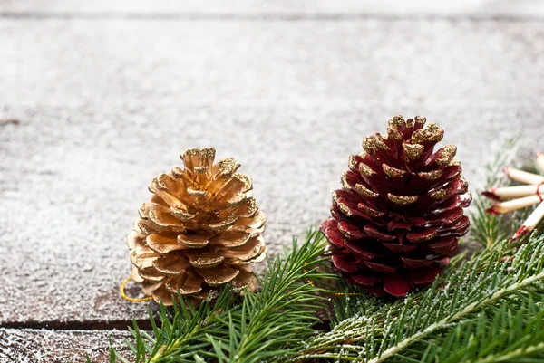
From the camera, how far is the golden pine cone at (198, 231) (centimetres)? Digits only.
32
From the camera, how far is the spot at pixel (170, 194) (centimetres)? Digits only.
31
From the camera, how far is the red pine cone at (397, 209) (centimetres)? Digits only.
32
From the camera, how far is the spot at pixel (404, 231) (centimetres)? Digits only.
32
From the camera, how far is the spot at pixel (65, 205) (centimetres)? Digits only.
40
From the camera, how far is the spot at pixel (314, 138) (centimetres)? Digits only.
45
